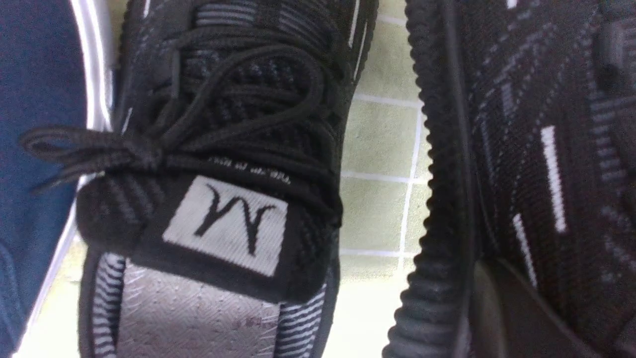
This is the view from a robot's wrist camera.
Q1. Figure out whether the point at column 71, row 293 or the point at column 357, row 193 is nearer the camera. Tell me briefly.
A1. the point at column 71, row 293

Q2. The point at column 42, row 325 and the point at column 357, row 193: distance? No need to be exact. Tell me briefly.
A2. roughly 16cm

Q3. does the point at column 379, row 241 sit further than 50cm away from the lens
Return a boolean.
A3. False

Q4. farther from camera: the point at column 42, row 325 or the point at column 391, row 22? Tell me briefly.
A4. The point at column 391, row 22, it's more distant.

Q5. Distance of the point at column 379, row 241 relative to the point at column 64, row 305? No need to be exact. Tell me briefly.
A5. They're about 15cm apart.

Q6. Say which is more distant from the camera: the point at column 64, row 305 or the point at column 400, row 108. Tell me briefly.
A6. The farther one is the point at column 400, row 108.

